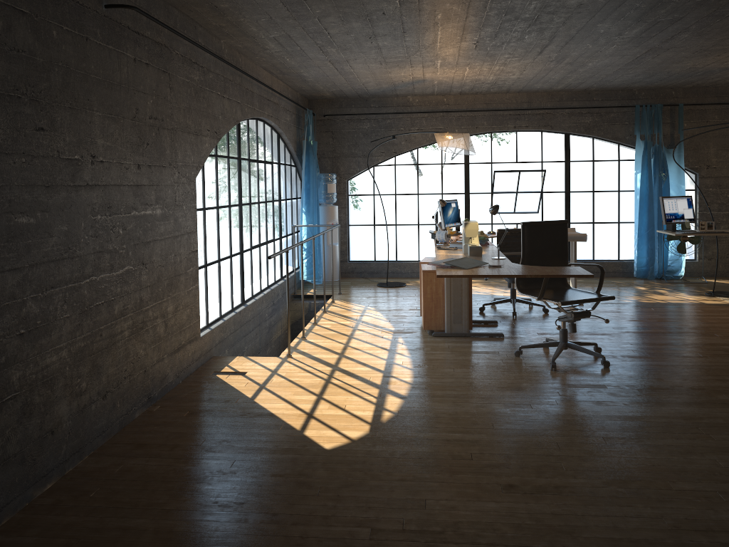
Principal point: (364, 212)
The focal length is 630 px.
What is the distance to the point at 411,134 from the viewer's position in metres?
8.71

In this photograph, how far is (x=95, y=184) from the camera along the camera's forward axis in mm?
3195

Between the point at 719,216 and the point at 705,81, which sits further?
the point at 719,216

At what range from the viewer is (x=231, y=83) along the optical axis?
5.42 meters

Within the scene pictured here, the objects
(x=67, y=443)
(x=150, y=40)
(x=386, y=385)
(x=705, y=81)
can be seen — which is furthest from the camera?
(x=705, y=81)

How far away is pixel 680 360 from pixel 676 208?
2.90 m

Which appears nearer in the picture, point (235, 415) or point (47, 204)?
point (47, 204)

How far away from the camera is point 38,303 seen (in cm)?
272

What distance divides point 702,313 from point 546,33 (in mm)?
3216

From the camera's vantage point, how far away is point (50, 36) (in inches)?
111

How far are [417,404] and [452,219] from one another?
3.46m

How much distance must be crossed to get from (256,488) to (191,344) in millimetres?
1887

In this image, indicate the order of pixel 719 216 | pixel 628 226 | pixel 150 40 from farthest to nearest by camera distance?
pixel 628 226
pixel 719 216
pixel 150 40

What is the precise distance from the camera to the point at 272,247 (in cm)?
1821

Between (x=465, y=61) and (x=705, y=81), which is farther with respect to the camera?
(x=705, y=81)

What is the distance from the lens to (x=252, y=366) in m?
4.59

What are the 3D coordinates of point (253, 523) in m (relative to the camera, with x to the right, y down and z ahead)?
(-0.44, 1.21, 2.46)

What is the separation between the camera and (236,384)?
4.17m

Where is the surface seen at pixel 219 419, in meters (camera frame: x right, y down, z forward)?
(-0.82, 1.17, 3.56)

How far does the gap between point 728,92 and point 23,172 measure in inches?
334

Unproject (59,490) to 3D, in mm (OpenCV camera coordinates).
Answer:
(-1335, 1216, 2749)

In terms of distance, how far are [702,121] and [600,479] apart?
6.93 m

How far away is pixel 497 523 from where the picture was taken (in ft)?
7.94
